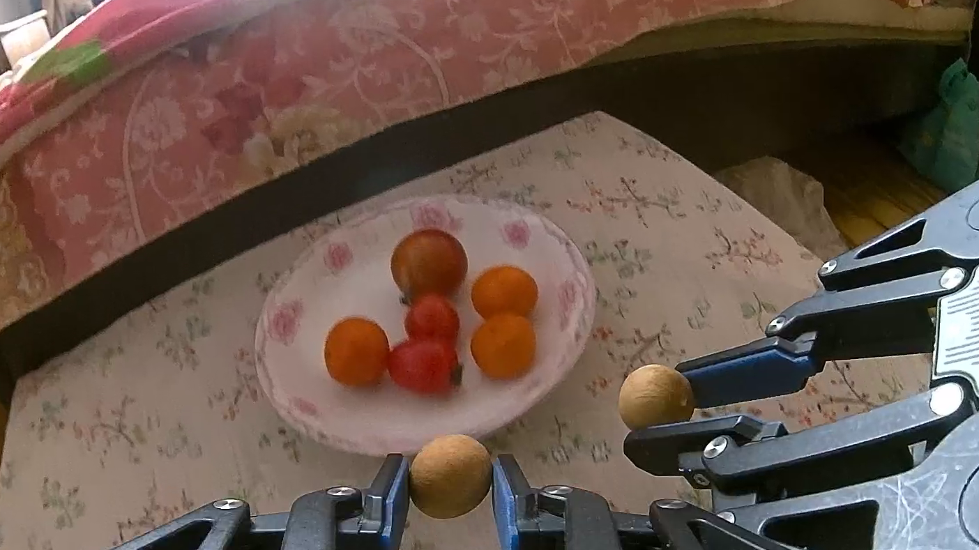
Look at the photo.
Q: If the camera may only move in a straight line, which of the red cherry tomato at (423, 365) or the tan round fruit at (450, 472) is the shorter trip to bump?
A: the tan round fruit
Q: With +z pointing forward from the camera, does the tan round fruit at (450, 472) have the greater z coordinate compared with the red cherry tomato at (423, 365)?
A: no
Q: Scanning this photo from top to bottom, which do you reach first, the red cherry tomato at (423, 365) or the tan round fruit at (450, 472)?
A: the red cherry tomato
